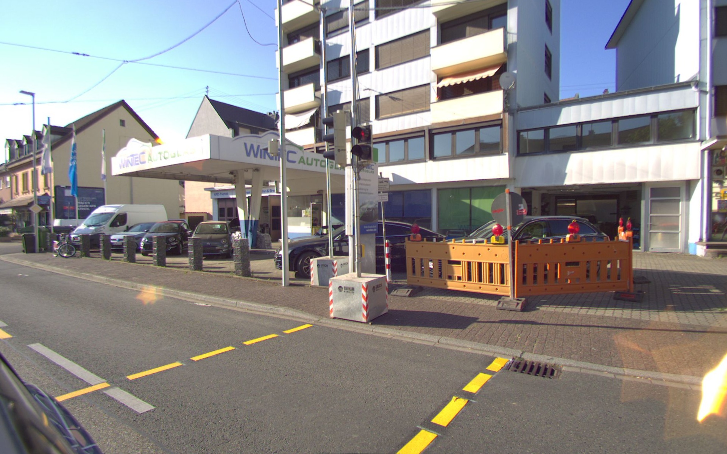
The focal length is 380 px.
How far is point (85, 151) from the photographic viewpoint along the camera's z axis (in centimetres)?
3464

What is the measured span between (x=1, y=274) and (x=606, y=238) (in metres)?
17.5

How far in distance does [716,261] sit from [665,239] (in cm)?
227

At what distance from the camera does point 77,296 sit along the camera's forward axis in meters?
8.25

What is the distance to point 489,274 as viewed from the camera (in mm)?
7743

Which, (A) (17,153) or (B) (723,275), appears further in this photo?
(A) (17,153)

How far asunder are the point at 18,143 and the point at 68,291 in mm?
43823

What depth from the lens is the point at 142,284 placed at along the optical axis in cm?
954

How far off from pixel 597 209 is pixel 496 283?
2068cm

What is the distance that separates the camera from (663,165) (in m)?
13.6

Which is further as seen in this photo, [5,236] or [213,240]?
[5,236]

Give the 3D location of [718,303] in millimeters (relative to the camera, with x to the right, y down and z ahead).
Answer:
(6039, 1276, 6327)

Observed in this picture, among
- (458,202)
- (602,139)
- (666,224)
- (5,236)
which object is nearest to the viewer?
(666,224)

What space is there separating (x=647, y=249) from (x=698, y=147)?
379 centimetres

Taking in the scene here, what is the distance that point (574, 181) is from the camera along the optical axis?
1526 centimetres

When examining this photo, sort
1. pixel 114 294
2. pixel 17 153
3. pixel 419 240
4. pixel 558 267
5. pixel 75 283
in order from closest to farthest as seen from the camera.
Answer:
pixel 558 267, pixel 419 240, pixel 114 294, pixel 75 283, pixel 17 153

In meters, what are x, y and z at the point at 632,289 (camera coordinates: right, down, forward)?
(4.96, 1.12, 6.82)

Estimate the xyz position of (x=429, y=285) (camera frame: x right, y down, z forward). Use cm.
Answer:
(144, 117, 763)

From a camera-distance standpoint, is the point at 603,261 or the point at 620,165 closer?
the point at 603,261

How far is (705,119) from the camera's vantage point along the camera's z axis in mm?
12846

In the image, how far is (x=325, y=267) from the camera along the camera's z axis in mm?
8276

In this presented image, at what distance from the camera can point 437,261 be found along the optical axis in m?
7.48

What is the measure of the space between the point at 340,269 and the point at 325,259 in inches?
23.3
